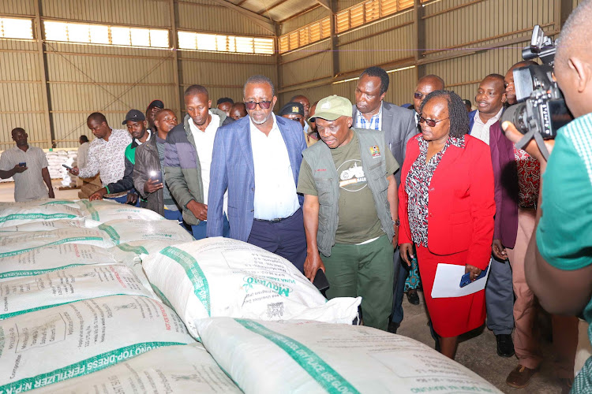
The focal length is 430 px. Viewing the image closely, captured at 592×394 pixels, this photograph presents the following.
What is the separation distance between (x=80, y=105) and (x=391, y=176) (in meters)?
16.1

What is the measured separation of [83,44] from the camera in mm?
15453

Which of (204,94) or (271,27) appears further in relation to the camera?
(271,27)

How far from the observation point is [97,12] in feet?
50.4

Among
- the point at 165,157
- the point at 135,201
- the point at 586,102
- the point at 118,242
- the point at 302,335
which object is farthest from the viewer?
the point at 135,201

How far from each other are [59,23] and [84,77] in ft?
6.32

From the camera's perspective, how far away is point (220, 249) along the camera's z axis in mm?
1787

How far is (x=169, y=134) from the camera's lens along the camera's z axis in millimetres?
3586

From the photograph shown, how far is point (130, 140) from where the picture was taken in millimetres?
5336

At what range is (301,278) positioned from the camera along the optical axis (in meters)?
1.80

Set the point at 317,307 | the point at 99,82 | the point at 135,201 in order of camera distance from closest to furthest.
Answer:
the point at 317,307 → the point at 135,201 → the point at 99,82

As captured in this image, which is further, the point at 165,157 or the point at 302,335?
the point at 165,157

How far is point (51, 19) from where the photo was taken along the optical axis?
1479cm

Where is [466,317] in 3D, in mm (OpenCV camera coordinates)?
(996, 710, 2508)

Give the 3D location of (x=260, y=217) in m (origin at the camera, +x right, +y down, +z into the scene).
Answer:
(-0.23, 0.13, 2.86)

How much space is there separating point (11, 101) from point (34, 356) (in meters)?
17.0

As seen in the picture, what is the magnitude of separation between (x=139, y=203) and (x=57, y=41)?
12922 mm

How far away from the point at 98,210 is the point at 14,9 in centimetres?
1487

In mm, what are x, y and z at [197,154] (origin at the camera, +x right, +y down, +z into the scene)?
(-791, -340, 3447)

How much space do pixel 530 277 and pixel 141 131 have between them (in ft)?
15.2

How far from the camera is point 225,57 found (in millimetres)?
17734

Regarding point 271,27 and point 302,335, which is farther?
point 271,27

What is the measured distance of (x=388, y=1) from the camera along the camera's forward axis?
519 inches
